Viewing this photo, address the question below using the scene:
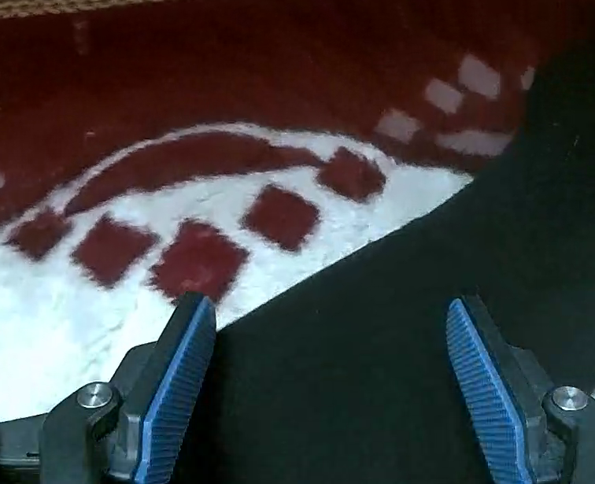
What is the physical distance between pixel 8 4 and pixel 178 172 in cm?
12.7

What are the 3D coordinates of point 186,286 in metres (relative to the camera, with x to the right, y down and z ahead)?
(-0.034, 0.014, 0.147)

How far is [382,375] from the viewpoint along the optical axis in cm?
12.6

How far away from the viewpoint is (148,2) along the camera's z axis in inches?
7.83

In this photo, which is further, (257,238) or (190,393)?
(257,238)

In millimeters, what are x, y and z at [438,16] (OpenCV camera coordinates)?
(71, -114, 220)

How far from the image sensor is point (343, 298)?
14.0cm

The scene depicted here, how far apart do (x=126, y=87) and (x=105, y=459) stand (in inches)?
6.02

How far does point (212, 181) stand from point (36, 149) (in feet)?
0.237

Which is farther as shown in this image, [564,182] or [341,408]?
[564,182]

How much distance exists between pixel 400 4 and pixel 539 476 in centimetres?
22.2

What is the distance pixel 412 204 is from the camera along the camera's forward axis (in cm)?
17.0

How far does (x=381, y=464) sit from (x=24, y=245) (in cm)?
13.0

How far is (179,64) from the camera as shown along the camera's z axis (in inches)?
7.44

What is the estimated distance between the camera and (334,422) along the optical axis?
4.64 inches

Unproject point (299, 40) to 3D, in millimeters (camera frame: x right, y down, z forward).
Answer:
(0, -89, 201)

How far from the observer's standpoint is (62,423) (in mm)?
73

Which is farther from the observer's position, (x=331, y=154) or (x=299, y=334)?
(x=331, y=154)

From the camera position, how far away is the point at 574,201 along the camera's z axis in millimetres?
168

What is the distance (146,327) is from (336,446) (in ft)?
0.215

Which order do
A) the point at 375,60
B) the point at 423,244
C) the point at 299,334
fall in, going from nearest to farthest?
the point at 299,334 < the point at 423,244 < the point at 375,60

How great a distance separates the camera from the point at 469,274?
0.149 meters

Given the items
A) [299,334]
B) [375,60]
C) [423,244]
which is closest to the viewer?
[299,334]
